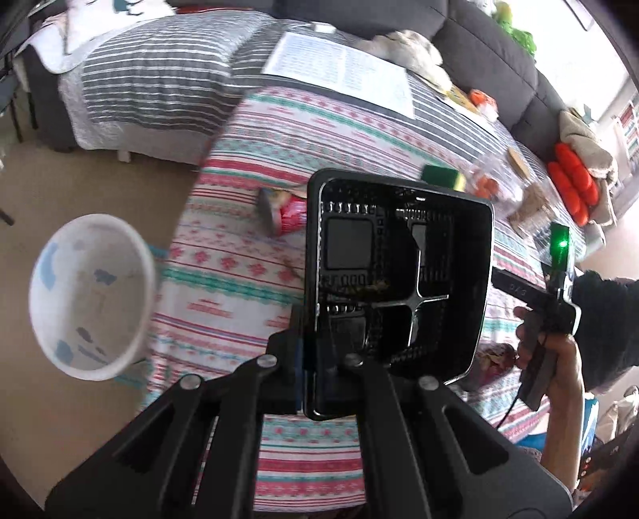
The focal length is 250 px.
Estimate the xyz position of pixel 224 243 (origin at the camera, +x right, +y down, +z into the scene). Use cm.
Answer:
(-8.2, -0.8, 22.8)

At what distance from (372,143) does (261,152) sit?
7.35 inches

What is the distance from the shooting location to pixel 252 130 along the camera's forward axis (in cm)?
30.5

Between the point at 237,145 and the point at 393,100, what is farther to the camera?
the point at 393,100

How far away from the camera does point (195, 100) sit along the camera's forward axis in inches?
15.29

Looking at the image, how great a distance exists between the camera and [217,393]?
6.3cm

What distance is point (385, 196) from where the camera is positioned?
0.370ft

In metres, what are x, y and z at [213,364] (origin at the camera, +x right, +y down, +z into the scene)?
(-0.080, 0.094, 0.178)

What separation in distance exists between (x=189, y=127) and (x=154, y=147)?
0.137 meters

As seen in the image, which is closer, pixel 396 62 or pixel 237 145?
pixel 237 145

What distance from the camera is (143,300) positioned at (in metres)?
0.198

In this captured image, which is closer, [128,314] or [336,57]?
[128,314]

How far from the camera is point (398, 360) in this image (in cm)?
13.4

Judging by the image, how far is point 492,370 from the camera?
0.645 ft

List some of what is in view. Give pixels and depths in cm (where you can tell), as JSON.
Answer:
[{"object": "red can", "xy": [285, 212], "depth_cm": 20.7}, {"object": "grey sofa", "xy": [479, 52]}, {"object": "white bin", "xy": [92, 296]}, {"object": "black plastic food tray", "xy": [399, 276], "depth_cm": 12.2}]

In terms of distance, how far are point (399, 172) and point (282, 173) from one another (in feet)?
0.616

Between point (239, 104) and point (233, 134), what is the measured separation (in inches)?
3.13

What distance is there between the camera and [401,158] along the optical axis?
0.371m
